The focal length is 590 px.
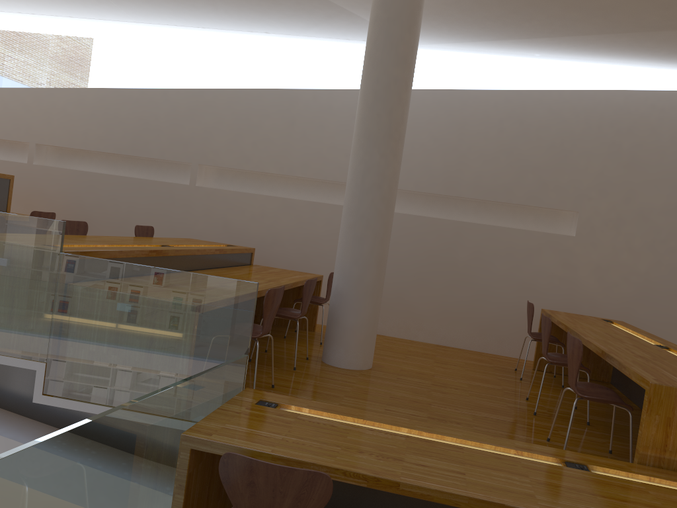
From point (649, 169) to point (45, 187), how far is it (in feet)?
23.0

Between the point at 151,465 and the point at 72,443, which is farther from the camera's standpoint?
the point at 151,465

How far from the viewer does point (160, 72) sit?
7157mm

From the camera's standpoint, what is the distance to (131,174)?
289 inches

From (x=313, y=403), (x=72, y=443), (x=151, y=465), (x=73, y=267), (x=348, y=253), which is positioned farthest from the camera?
(x=348, y=253)

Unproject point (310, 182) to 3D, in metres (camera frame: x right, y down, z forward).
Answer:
(-0.33, -0.85, 6.93)

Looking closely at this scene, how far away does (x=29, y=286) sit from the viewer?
3147 millimetres

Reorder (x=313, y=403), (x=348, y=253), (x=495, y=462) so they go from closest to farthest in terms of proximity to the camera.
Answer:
(x=495, y=462)
(x=313, y=403)
(x=348, y=253)

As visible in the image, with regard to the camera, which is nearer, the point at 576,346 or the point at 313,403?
the point at 313,403

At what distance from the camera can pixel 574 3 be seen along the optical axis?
4852 millimetres

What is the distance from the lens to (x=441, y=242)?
21.1 feet

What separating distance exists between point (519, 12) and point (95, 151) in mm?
5081

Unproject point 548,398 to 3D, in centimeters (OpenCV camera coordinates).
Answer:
(168, 116, 469)

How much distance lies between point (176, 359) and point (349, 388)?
58.2 inches

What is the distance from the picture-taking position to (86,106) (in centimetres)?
721

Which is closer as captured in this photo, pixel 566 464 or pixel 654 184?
pixel 566 464

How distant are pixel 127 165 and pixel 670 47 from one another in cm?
609

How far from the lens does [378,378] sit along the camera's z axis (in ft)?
15.0

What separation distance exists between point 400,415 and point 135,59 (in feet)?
18.7

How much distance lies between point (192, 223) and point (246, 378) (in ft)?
11.0

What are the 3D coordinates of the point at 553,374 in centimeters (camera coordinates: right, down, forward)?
(208, 117, 569)

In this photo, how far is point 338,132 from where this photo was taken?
6.64 m

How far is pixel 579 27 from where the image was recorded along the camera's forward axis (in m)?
5.30
